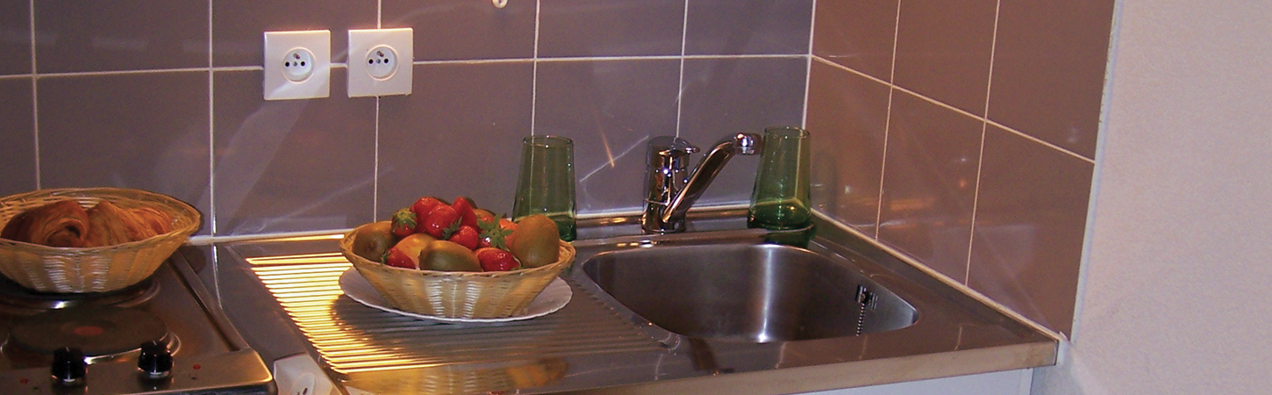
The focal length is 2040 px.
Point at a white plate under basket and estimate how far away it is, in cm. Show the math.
Pixel: (531, 311)
Edge pixels: (339, 288), (564, 306)
Size in pixels = sqrt((564 - 339)^2 + (306 - 288)^2) = 226 px
True size ≈ 23.5 cm
Depth = focal length * true size / size in pixels = 2040 * 23.5 / 226 = 212.1 cm
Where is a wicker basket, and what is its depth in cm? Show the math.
Pixel: (457, 285)
Edge pixels: (355, 268), (568, 265)
Size in pixels = sqrt((568 - 355)^2 + (268 - 265)^2) = 213 px
True size ≈ 21.5 cm
Depth = focal length * true size / size in pixels = 2040 * 21.5 / 213 = 205.9 cm
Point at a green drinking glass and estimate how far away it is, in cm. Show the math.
Pixel: (782, 183)
Edge pixels: (776, 230), (788, 126)
Size in pixels = sqrt((788 - 776)^2 + (230 - 126)^2) = 105 px
True size ≈ 12.6 cm
Depth = focal length * true size / size in pixels = 2040 * 12.6 / 105 = 244.8 cm
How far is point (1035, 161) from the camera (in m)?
2.126
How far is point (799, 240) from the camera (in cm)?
245.3
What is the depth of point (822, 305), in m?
2.408
